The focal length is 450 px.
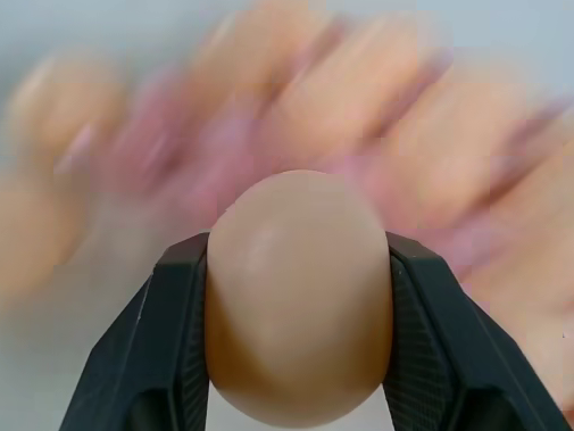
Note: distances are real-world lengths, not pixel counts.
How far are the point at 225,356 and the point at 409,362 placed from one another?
0.097 feet

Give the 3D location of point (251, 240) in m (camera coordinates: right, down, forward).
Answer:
(-0.006, 0.004, 0.076)

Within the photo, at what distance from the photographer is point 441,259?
0.251 ft

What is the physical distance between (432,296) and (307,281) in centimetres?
1.9

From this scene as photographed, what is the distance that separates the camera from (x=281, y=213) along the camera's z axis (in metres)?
0.078

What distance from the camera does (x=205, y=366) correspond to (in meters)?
0.076

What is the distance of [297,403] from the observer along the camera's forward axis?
74mm

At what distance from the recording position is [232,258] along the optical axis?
7.6 centimetres

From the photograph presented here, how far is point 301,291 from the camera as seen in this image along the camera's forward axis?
0.239ft

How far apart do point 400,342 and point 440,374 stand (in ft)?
0.044

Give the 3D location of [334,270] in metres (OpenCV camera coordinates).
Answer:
(0.008, 0.009, 0.074)

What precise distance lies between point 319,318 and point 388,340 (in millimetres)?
14

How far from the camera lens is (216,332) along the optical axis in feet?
0.248

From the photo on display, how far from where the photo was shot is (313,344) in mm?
72

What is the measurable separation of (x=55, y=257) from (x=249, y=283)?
0.102 meters

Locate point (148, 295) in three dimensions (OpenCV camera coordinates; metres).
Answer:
(-0.021, 0.012, 0.067)

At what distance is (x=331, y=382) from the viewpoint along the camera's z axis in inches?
2.89

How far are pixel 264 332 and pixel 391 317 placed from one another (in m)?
0.022

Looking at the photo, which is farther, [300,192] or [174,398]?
[300,192]
